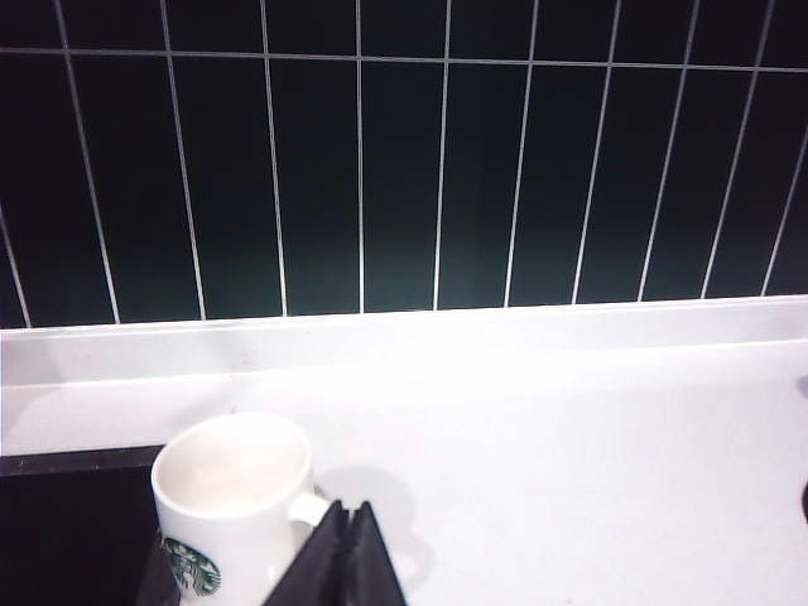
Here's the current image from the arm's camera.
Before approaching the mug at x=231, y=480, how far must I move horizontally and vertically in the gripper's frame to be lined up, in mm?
Move 107 millimetres to the left and 201 millimetres down.
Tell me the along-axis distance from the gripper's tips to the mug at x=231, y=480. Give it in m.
0.183 metres from the fingertips.
